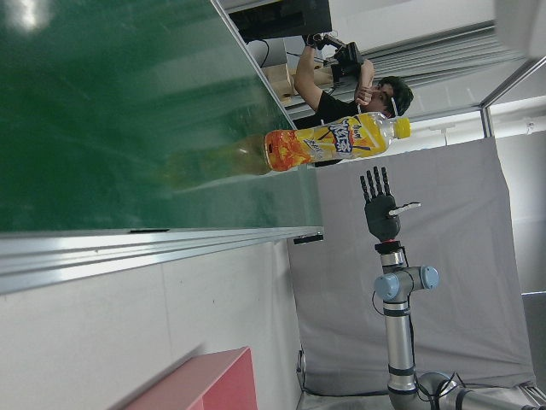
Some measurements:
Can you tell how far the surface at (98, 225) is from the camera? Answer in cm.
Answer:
Close to 18.3 centimeters.
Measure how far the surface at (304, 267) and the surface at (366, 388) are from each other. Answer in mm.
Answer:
Just about 576 millimeters.
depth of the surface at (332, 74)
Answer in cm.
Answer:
228.5 centimeters, roughly.
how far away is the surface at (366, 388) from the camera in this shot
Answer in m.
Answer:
1.697 meters from the camera.
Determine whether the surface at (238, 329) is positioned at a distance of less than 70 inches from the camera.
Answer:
Yes
